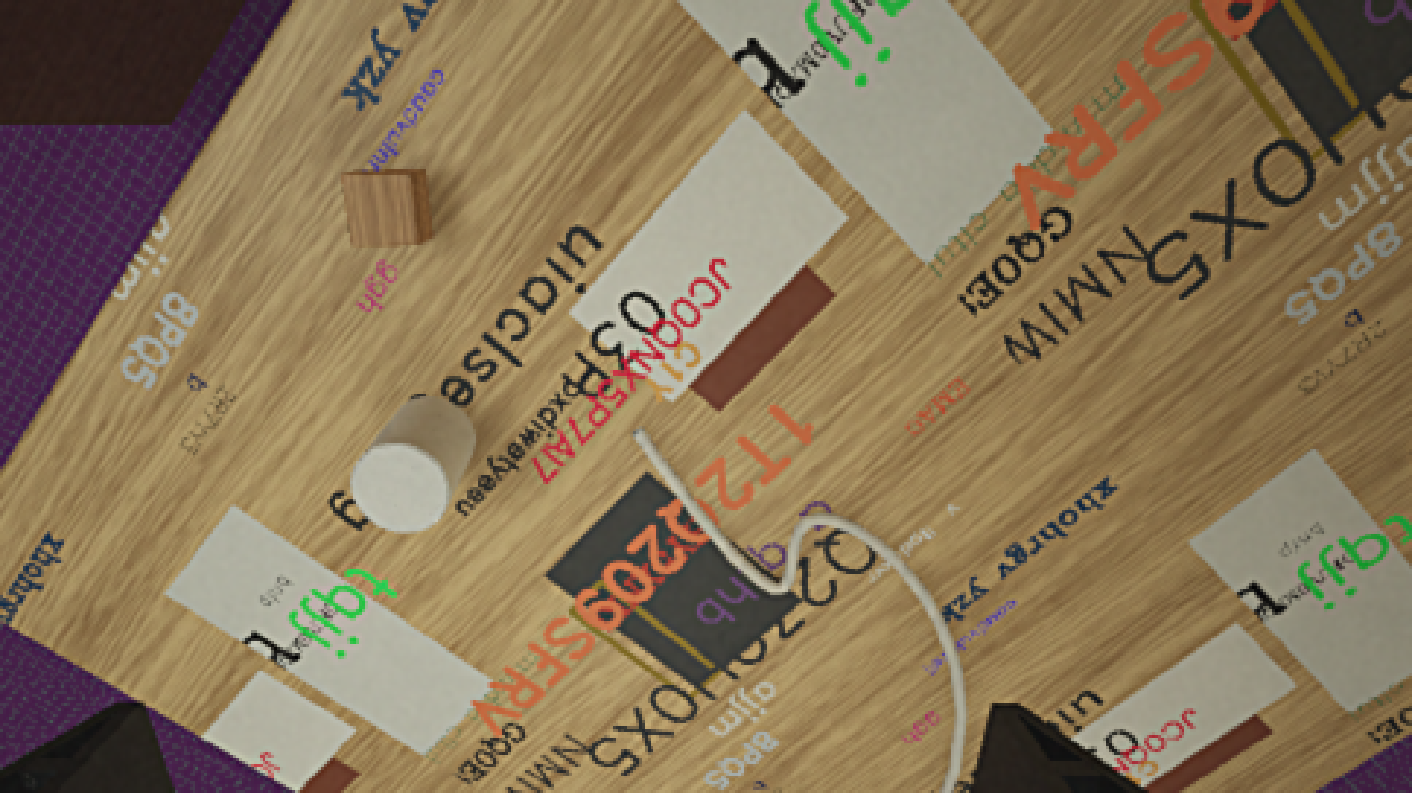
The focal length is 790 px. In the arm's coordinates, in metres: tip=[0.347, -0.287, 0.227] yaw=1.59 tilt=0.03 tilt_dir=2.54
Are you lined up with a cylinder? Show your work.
Cylinder: at (412, 465)
Where the gripper would land: (607, 301)
Offset right in the image ≈ -0.082 m
Offset up in the image ≈ -0.055 m
Image right, in the arm's axes = (cos(yaw), sin(yaw)) = (cos(1.59), sin(1.59)) = (-0.019, 1.000)
Image up, in the arm's axes = (-sin(yaw), cos(yaw)) = (-1.000, -0.019)
Move = offset right × image right + offset up × image up = -0.082 × (-0.019, 1.000) + (-0.055) × (-1.000, -0.019) = (0.057, -0.081) m
Goal = tip + move = (0.347, -0.287) + (0.057, -0.081) = (0.404, -0.368) m
Length of the move = √(0.057² + (-0.081)²) = 0.099 m
Lined up (within 0.02 m)? 0.099 ≥ 0.02, so no
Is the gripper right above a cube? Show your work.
Cube: at (386, 205)
Where the gripper would land: (607, 301)
Offset right in the image ≈ -0.090 m
Offset up in the image ≈ 0.046 m
Image right, in the arm's axes = (cos(yaw), sin(yaw)) = (cos(1.59), sin(1.59)) = (-0.019, 1.000)
Image up, in the arm's axes = (-sin(yaw), cos(yaw)) = (-1.000, -0.019)
Move = offset right × image right + offset up × image up = -0.090 × (-0.019, 1.000) + 0.046 × (-1.000, -0.019) = (-0.044, -0.091) m
Goal = tip + move = (0.347, -0.287) + (-0.044, -0.091) = (0.303, -0.378) m
Length of the move = √((-0.044)² + (-0.091)²) = 0.101 m
Lined up (within 0.02 m)? 0.101 ≥ 0.02, so no
